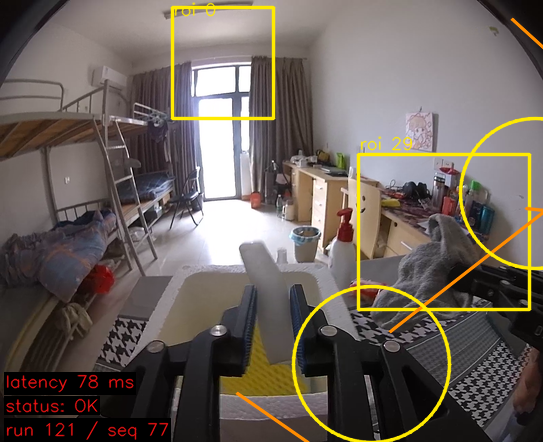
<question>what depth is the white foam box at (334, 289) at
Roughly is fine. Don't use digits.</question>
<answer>two hundred one millimetres</answer>
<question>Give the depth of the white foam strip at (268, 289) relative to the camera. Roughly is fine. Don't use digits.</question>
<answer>one hundred nineteen millimetres</answer>
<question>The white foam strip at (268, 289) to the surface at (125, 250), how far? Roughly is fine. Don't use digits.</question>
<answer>two thousand one hundred thirty millimetres</answer>
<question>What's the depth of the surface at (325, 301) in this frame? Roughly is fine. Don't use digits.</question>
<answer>one hundred eighty-five millimetres</answer>
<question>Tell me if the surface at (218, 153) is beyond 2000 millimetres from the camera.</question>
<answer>yep</answer>
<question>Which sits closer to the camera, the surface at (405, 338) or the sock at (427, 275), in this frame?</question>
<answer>the sock at (427, 275)</answer>
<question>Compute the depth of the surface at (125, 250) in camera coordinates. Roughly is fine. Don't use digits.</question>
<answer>one thousand six hundred seventy-eight millimetres</answer>
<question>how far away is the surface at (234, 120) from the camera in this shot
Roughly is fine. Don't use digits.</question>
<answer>three thousand three hundred twenty-seven millimetres</answer>
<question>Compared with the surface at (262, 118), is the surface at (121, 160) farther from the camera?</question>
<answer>nope</answer>
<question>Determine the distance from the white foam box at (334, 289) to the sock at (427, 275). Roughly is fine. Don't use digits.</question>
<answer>ninety-seven millimetres</answer>
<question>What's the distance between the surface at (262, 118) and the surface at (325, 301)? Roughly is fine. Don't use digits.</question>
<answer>three thousand six hundred ninety-three millimetres</answer>
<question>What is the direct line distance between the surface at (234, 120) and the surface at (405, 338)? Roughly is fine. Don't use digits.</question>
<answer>three thousand nine hundred fourteen millimetres</answer>
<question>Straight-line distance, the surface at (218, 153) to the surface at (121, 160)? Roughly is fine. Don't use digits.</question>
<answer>two thousand two hundred thirty-seven millimetres</answer>
